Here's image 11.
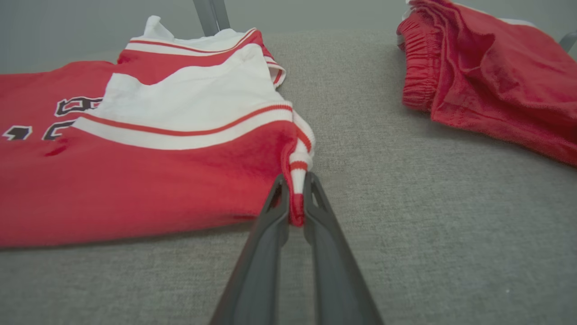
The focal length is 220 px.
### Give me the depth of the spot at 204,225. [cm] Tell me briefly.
It's 11.1 cm away.

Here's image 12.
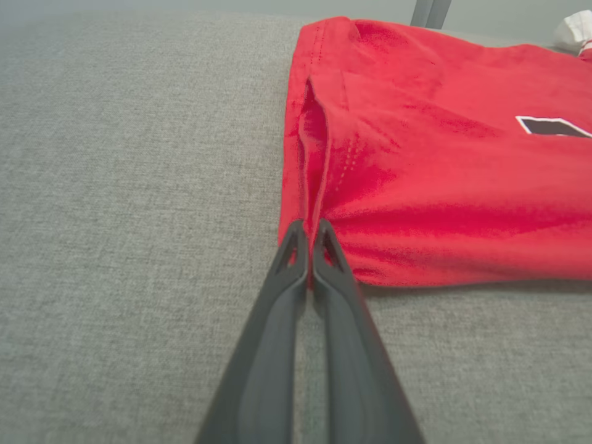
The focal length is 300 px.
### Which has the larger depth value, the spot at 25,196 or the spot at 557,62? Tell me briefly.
That would be the spot at 557,62.

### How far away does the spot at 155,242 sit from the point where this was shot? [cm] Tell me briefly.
The spot at 155,242 sits about 12.4 cm away.

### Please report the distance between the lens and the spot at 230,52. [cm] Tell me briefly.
I'd estimate 22.4 cm.

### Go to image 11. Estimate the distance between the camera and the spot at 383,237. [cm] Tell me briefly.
I'd say 11.0 cm.

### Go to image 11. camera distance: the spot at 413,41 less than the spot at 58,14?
yes

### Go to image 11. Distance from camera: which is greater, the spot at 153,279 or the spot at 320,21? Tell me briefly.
Farther: the spot at 320,21

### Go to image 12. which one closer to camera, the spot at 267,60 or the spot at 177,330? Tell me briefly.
The spot at 177,330 is nearer.

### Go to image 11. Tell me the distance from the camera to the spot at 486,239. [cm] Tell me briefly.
It's about 10.7 cm away.

